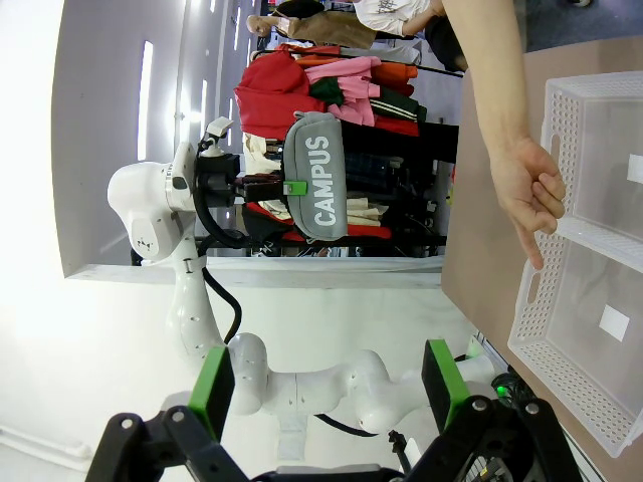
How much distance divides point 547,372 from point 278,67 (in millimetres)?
1611

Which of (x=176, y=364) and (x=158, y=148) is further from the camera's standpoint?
(x=158, y=148)

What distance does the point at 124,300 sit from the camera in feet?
5.748

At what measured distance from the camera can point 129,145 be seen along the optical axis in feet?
7.864

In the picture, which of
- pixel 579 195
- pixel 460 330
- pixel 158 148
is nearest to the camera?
pixel 579 195

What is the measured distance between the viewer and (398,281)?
6.647ft

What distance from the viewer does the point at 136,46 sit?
225.1 centimetres

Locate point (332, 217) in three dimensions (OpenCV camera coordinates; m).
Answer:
(0.015, -0.049, 0.593)

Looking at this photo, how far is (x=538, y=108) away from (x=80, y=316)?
88.37 inches

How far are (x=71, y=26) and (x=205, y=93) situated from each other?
2.956 m

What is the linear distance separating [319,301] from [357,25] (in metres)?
2.105

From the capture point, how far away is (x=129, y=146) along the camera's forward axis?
2415 millimetres

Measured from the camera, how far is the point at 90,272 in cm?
182.2

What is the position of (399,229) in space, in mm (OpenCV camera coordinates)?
(508, -122, 2382)

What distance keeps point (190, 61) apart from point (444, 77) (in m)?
2.761

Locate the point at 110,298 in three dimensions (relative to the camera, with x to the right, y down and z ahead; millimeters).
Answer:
(-1156, 277, 1742)

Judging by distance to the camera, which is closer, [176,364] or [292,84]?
[292,84]

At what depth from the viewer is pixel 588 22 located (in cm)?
106.4

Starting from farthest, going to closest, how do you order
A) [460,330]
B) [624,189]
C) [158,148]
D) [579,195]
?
[158,148]
[460,330]
[579,195]
[624,189]

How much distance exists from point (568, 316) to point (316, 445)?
195.6 centimetres

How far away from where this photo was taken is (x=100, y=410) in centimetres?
193.3

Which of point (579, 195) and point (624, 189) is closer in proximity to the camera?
point (624, 189)

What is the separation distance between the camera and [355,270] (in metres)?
2.181
